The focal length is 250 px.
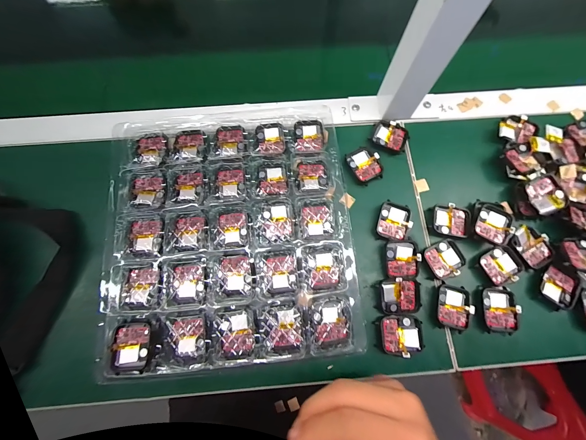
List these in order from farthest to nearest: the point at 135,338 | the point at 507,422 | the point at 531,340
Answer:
the point at 507,422, the point at 531,340, the point at 135,338

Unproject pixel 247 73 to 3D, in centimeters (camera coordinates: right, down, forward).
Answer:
(-12.3, -39.8, 67.6)

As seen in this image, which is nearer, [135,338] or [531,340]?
[135,338]

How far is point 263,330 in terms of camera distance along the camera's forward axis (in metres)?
0.253

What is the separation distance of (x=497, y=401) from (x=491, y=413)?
0.659 ft

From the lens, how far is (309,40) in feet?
2.416

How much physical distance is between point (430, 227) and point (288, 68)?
67.9cm

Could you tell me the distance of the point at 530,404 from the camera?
33.89 inches

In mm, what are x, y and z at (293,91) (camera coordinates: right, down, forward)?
(2, -405, 786)

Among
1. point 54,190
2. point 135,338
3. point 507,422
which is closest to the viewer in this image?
point 135,338

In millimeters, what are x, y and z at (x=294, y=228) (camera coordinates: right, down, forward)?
(1, 10, 279)

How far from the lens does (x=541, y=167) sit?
0.963ft

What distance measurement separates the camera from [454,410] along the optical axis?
83.1 centimetres

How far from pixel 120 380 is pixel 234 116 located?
305 millimetres

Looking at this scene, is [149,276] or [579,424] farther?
[579,424]

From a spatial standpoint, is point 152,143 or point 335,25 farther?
point 335,25

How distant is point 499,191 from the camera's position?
1.040 ft

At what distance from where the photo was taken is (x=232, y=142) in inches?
12.31

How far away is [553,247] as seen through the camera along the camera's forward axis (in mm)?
280

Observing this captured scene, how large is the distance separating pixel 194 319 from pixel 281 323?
0.294 feet

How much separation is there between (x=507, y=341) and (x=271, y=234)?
0.278m

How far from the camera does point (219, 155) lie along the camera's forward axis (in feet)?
0.973

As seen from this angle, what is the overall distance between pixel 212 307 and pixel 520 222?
14.49 inches
